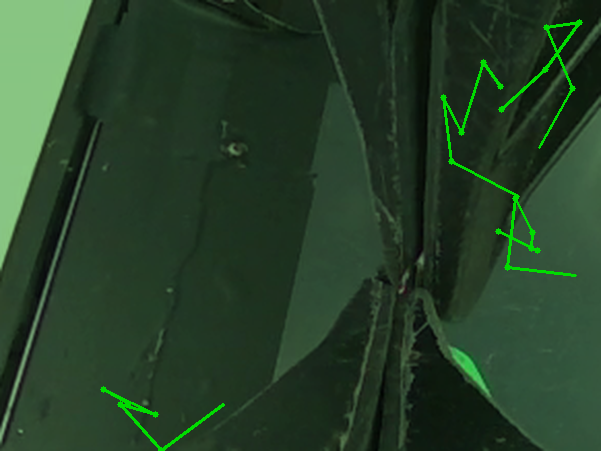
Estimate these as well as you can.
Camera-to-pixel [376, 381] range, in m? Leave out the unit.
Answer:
0.097
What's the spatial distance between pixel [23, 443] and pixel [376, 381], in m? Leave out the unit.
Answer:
0.375
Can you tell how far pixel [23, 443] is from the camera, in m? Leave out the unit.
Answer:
0.431
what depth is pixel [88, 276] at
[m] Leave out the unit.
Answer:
0.454
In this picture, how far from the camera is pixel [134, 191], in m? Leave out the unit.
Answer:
0.470
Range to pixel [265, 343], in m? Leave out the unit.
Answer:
0.490
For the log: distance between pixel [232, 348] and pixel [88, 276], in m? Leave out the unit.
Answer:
0.090
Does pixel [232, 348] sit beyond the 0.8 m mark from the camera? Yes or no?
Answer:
no
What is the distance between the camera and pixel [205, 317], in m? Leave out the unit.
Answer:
0.476
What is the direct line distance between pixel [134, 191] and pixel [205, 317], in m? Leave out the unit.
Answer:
0.081
